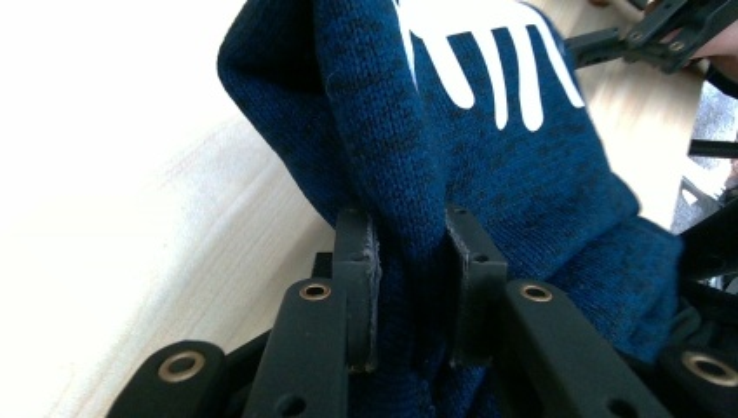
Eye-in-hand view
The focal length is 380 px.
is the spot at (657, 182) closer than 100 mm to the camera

No

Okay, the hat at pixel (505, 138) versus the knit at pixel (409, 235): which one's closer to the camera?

the knit

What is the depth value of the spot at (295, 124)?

Estimated at 97 mm.

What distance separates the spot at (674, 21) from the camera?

I'd estimate 226 mm.

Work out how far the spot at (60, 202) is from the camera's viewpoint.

157 mm from the camera.

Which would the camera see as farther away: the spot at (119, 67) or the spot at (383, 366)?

The spot at (119, 67) is more distant.

